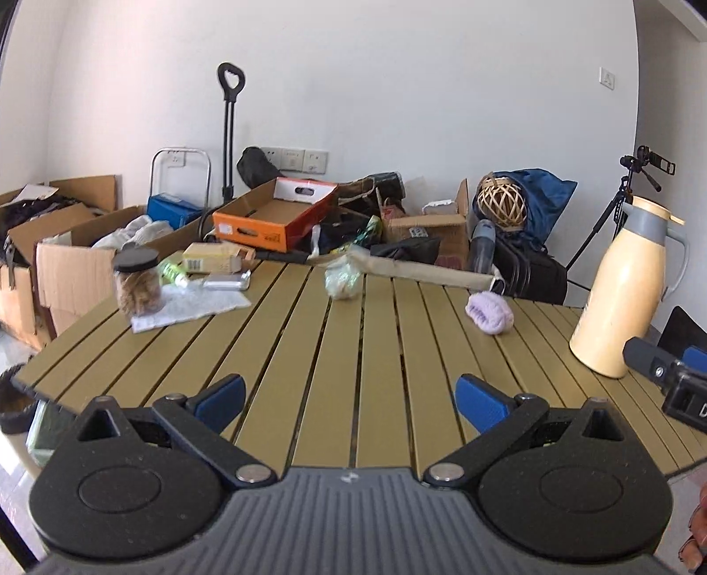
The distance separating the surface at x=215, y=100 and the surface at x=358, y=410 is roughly 125.8 centimeters.
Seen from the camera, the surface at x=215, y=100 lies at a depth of 105.6 centimeters.
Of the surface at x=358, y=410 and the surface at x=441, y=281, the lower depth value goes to the surface at x=358, y=410.
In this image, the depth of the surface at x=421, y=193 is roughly 107.6 centimeters.
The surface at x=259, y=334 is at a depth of 47.1 centimeters.
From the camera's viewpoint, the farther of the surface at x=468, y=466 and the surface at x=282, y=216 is the surface at x=282, y=216.
